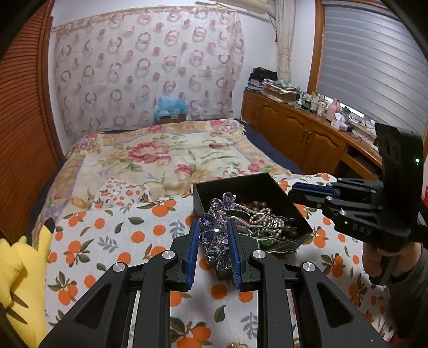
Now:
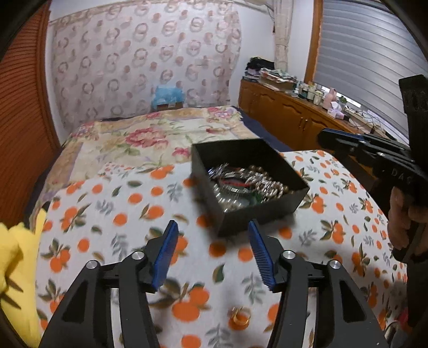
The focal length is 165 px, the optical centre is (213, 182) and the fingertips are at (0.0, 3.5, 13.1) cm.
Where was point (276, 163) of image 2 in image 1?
[280, 200]
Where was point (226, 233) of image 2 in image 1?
[228, 276]
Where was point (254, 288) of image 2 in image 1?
[252, 325]
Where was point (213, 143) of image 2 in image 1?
[215, 181]
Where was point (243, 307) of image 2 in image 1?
[241, 342]
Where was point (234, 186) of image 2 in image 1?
[237, 225]
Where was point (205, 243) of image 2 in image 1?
[207, 286]
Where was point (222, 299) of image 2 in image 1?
[222, 336]
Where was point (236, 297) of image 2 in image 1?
[235, 334]
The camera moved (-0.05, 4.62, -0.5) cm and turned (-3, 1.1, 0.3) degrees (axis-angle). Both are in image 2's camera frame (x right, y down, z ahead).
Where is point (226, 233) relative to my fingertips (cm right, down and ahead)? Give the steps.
In image 1: (228, 276)
Lens distortion: too large to triangulate
Estimated depth ~ 19.0 cm
Right of the camera ~ 1.5 cm
Down from the camera ~ 6.1 cm
Offset = (right, down, depth) - fingertips = (1.5, 6.1, 19.0) - (0.0, 3.5, 13.1) = (1.5, 2.6, 5.9) cm
Between the fingers? no
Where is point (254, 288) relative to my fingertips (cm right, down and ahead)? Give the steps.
In image 1: (252, 325)
Lens distortion: too large to triangulate
Estimated depth ~ 14.9 cm
Right of the camera ~ 4.4 cm
Down from the camera ~ 11.6 cm
Offset = (right, down, depth) - fingertips = (4.4, 11.6, 14.9) - (0.0, 3.5, 13.1) = (4.4, 8.1, 1.8) cm
Between the fingers? no
